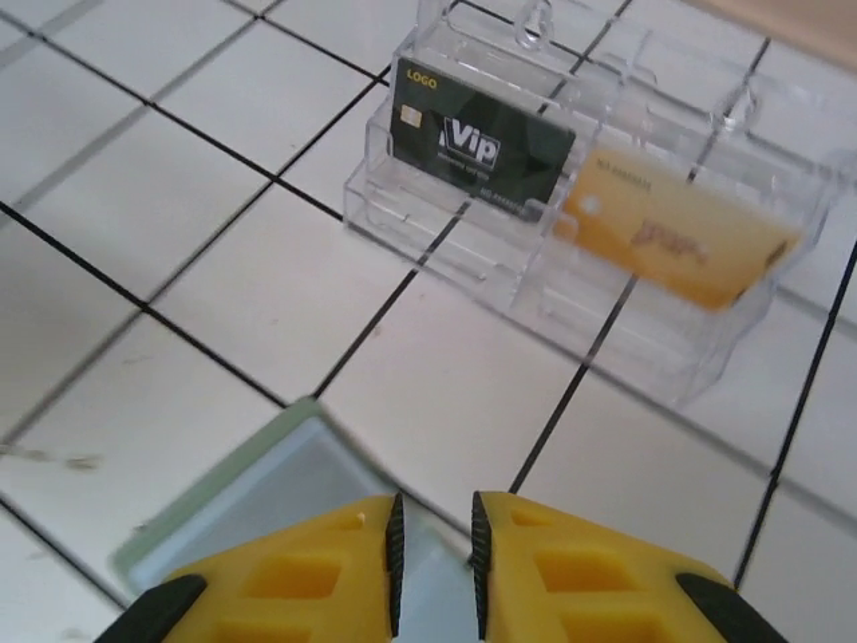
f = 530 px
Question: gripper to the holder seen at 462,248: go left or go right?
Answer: Right.

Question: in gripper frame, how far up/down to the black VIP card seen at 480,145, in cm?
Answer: Up 3.8 cm.

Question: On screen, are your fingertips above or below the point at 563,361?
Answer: Below.

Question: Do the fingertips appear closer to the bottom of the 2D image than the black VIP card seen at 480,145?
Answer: Yes.

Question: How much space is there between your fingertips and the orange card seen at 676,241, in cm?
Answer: 18.9 cm.

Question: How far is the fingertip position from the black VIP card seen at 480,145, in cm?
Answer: 19.8 cm.

